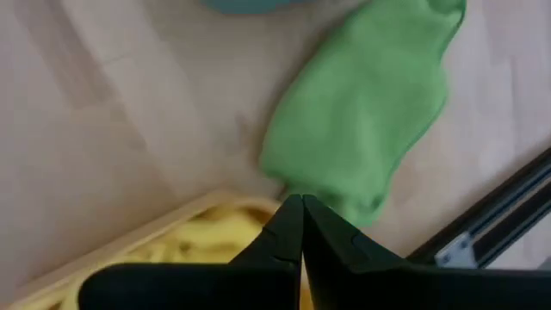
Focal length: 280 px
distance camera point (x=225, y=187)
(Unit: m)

0.234 m

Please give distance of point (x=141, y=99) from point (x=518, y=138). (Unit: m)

0.466 m

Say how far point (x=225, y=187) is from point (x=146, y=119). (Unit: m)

0.080 m

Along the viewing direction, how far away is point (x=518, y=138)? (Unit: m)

0.380 m

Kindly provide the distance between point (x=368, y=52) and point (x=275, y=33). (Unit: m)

0.078 m

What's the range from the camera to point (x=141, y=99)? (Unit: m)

0.201 m

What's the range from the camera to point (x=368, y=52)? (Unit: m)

0.225 m

